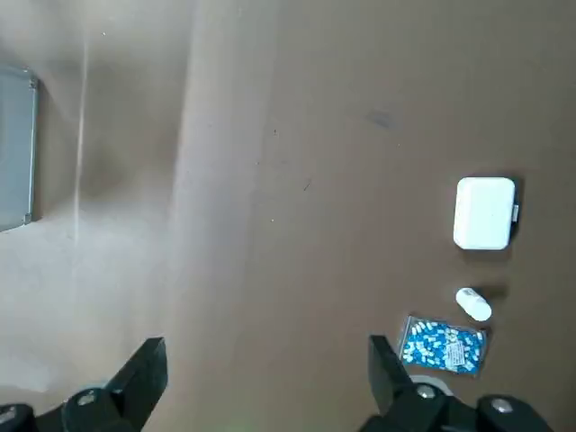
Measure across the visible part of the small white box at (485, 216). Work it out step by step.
Actual span ≈ 10.8 cm
Edges: (485, 177), (485, 249)
Span in the image = 249 − 177 = 72 px
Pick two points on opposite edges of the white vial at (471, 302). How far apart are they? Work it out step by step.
Actual span ≈ 5.9 cm
Edges: (459, 290), (487, 318)
Span in the image = √((487 − 459)² + (318 − 290)²) = 40 px
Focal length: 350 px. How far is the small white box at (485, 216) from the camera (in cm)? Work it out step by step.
Depth = focal length × actual span ÷ span in the image = 350 × 10.8 ÷ 72 = 52.5 cm
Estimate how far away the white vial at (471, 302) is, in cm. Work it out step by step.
Depth = focal length × actual span ÷ span in the image = 350 × 5.9 ÷ 40 = 51.6 cm
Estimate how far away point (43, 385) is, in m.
0.656
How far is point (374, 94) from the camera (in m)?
0.520
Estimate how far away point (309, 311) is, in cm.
59.4
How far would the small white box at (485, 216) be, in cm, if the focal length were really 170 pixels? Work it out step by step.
Depth = focal length × actual span ÷ span in the image = 170 × 10.8 ÷ 72 = 25.5 cm
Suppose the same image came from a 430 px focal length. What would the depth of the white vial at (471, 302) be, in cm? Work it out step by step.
Depth = focal length × actual span ÷ span in the image = 430 × 5.9 ÷ 40 = 63.4 cm
